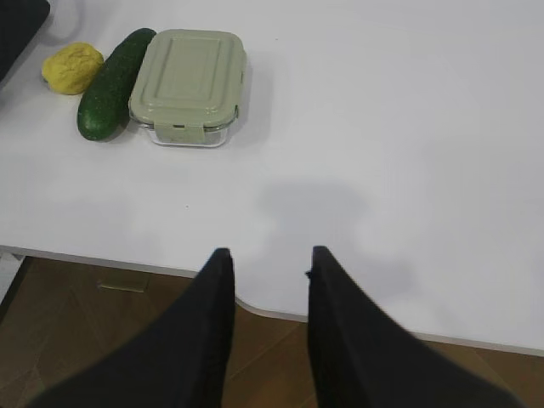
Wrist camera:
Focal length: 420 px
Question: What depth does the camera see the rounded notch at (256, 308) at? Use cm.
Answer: 35.8

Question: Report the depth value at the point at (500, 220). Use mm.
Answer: 409

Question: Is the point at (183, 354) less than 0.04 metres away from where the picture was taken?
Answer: no

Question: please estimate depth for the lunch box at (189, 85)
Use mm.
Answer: 423

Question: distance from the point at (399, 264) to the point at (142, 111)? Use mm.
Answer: 282

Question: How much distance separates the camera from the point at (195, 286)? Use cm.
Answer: 9.4

